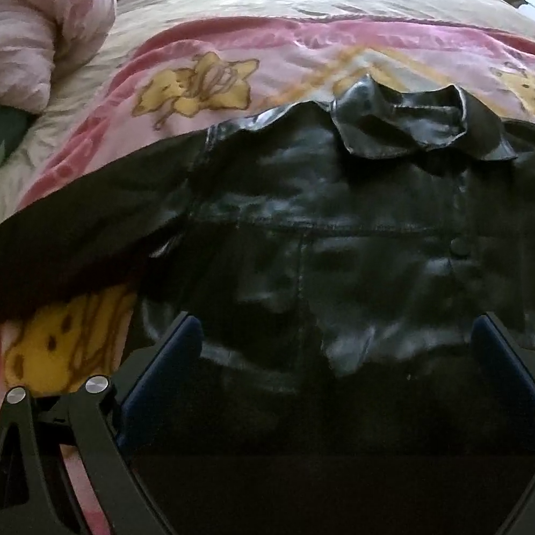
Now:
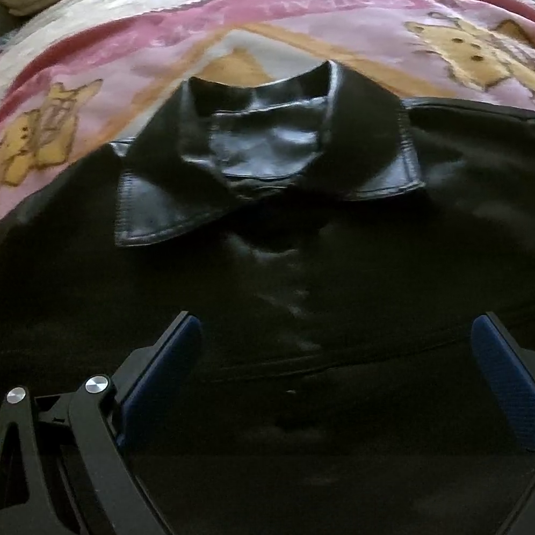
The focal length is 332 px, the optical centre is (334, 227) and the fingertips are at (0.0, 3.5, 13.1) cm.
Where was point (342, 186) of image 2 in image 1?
[473, 152]
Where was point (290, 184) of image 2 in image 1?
[448, 145]
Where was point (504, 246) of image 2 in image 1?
out of view
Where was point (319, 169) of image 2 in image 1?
[462, 141]
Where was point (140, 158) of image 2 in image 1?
[347, 113]
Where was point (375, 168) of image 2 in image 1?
[489, 147]
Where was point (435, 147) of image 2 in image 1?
[518, 143]
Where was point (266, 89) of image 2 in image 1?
[410, 95]
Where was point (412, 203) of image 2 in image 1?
[507, 167]
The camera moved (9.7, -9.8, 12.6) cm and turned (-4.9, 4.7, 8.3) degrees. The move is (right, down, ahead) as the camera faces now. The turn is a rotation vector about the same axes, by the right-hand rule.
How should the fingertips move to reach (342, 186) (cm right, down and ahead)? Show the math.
In image 1: (473, 152)
Lens distortion: too large to triangulate
Depth by eye ≈ 18.6 cm
Right of the camera = (x - centre x) × depth / focal length = (342 - 334) × 18.6 / 332 = 0.4 cm
Down from the camera = (y - centre y) × depth / focal length = (186 - 227) × 18.6 / 332 = -2.3 cm
Offset = (right, down, depth) - fingertips = (0.4, -2.3, 18.6) - (0.0, 3.5, 13.1) = (0.4, -5.8, 5.5) cm
Between the fingers? no
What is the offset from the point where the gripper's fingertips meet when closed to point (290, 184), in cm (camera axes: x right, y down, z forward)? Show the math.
In image 1: (448, 145)
Lens distortion: too large to triangulate
Depth by eye ≈ 18.5 cm
Right of the camera = (x - centre x) × depth / focal length = (290 - 334) × 18.5 / 332 = -2.5 cm
Down from the camera = (y - centre y) × depth / focal length = (184 - 227) × 18.5 / 332 = -2.4 cm
Offset = (right, down, depth) - fingertips = (-2.5, -2.4, 18.5) - (0.0, 3.5, 13.1) = (-2.5, -5.9, 5.4) cm
Between the fingers? no
